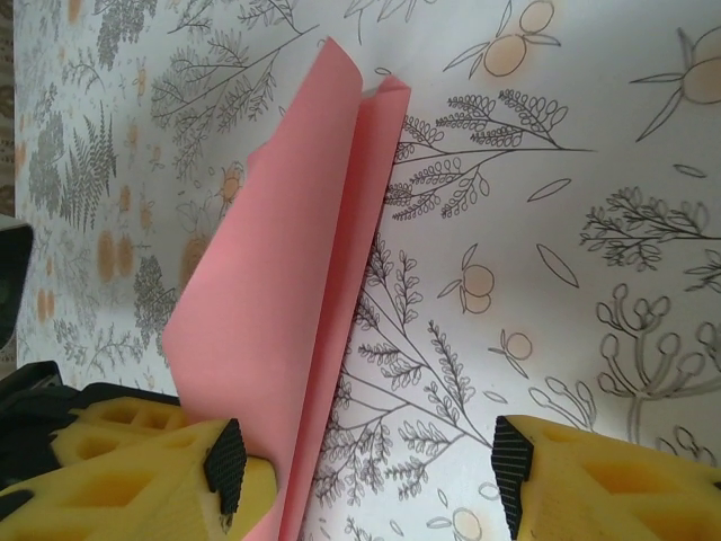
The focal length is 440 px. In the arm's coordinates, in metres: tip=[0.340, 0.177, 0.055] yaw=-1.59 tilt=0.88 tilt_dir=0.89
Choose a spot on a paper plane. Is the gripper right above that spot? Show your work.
Paper plane: pixel (293, 282)
Going straight down, the gripper lands at: (470, 401)
Error right in the image ~ -0.037 m
Error up in the image ~ 0.034 m
Image right, in the arm's axes = (cos(yaw), sin(yaw)) = (cos(-1.59), sin(-1.59)) = (-0.019, -1.000)
Image up, in the arm's axes = (-sin(yaw), cos(yaw)) = (1.000, -0.019)
Move = error right * image right + error up * image up = -0.037 * (-0.019, -1.000) + 0.034 * (1.000, -0.019) = (0.035, 0.036) m
Target = tip + move = (0.340, 0.177) + (0.035, 0.036) = (0.375, 0.213) m
Length of the move = sqrt(0.035**2 + 0.036**2) = 0.050 m
Lined up (within 0.02 m)? 0.050 >= 0.02, so no
